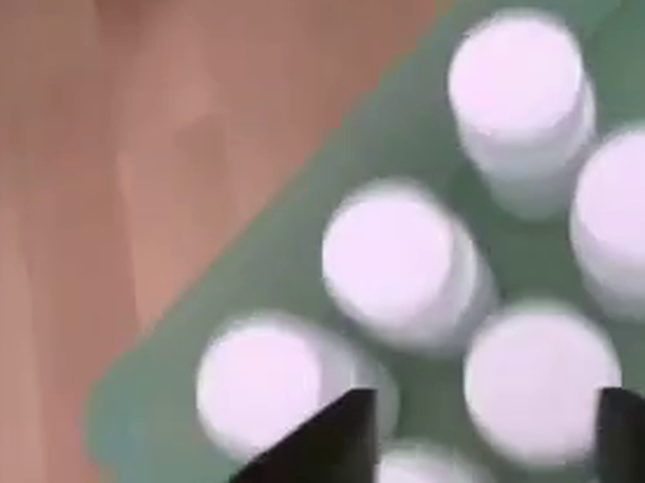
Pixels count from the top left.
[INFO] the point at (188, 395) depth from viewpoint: 231mm
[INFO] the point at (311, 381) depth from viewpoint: 189mm
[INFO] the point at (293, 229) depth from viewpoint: 222mm
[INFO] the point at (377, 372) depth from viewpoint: 231mm
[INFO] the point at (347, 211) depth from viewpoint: 198mm
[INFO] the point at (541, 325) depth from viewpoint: 171mm
